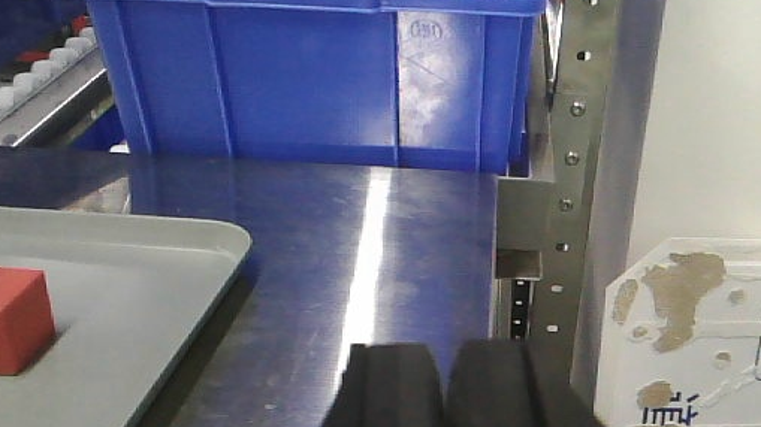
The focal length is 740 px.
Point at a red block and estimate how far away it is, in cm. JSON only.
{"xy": [3, 318], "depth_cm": 31.7}
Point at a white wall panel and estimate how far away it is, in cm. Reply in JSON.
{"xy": [743, 379], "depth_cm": 84.4}
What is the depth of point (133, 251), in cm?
42.9
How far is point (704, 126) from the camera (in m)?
0.738
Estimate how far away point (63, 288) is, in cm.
39.4
